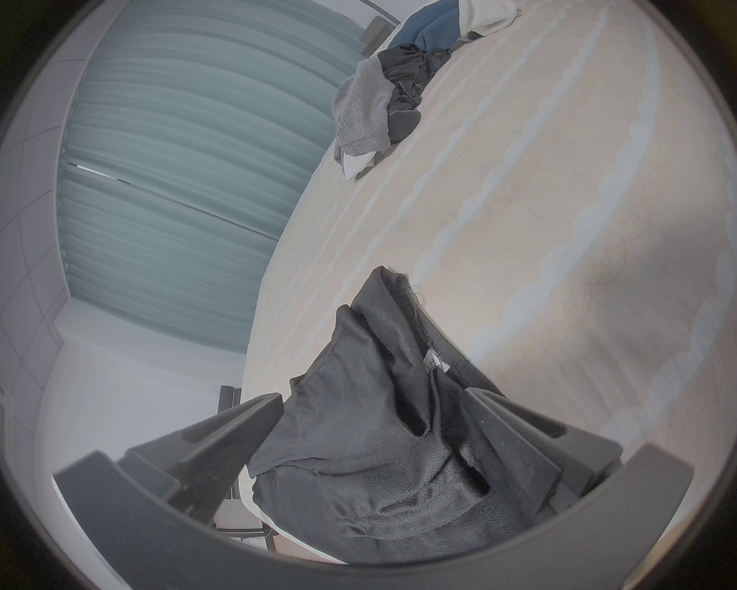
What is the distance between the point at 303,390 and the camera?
205 millimetres

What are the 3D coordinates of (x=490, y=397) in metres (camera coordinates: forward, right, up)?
(0.071, 0.052, -0.044)

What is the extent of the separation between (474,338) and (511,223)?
75 mm

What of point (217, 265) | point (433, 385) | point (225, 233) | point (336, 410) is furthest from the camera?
point (217, 265)

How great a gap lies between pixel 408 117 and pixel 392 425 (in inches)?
14.02

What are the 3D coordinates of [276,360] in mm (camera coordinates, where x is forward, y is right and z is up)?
(442, -222, -157)

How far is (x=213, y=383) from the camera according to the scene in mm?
1805

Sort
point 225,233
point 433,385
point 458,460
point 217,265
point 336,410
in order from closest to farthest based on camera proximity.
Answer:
1. point 458,460
2. point 433,385
3. point 336,410
4. point 225,233
5. point 217,265

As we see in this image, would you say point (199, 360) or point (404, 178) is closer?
point (404, 178)

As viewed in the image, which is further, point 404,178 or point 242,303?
point 242,303

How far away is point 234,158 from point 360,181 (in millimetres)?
1363

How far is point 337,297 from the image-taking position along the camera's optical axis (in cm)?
25.8

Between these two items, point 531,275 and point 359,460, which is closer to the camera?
point 531,275

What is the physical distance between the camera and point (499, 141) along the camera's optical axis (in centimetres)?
11.8

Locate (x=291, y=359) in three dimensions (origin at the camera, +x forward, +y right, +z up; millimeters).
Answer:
(348, -144, -120)

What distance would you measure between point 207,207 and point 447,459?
1.835 meters

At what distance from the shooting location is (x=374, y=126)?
229 millimetres

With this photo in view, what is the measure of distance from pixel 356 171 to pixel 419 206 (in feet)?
0.640

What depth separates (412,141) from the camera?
0.225 m

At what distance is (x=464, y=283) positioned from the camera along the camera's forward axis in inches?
4.77

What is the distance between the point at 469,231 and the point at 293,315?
372 mm

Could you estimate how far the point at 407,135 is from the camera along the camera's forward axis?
0.798 feet

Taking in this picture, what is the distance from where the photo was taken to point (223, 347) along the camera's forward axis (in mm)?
2206
